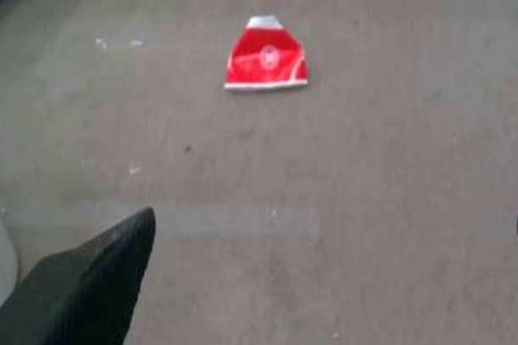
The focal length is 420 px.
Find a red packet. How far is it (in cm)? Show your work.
Location: (267, 57)
Endpoints: (230, 53), (304, 53)
Size in the image = 304 - 230 = 74 px
Real size ≈ 15.0 cm
Distance from the camera = focal length · real size / size in the image = 420 · 15.0 / 74 = 85.1 cm
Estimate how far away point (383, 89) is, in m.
0.786
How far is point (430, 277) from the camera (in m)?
0.536
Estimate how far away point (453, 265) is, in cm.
54.4
